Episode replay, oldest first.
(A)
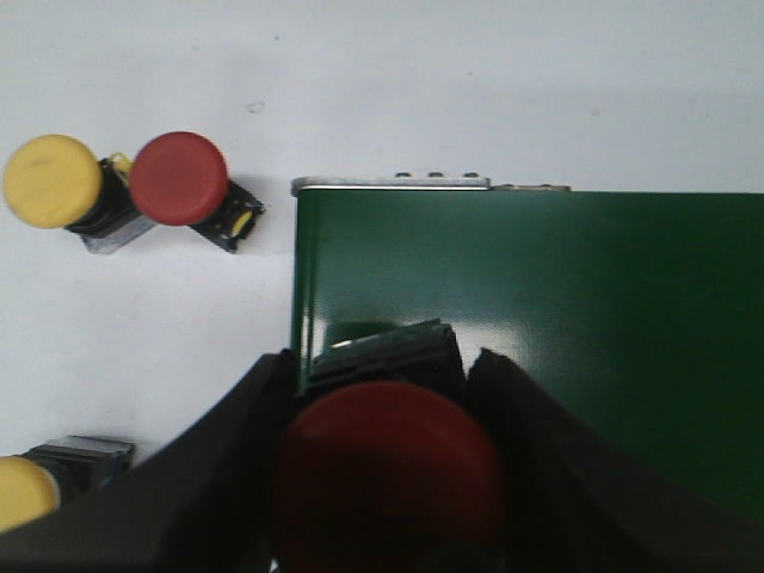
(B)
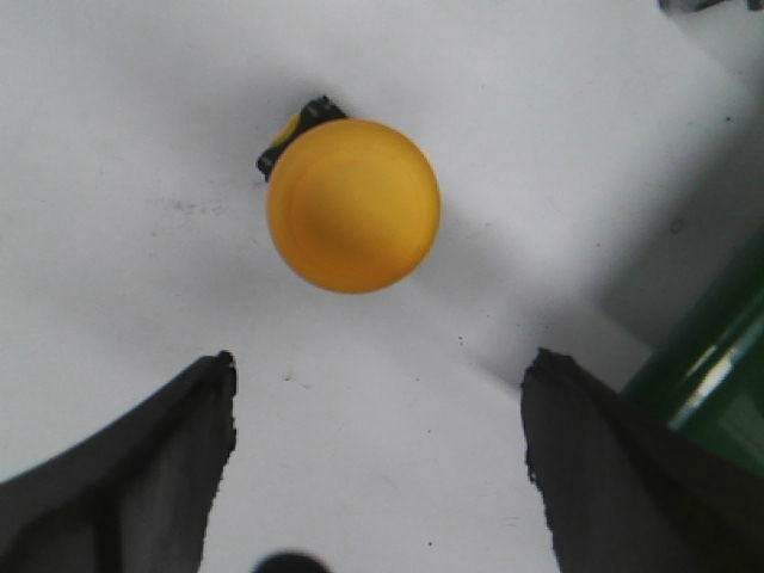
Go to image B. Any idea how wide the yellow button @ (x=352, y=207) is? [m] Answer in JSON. {"estimate_m": 0.04}
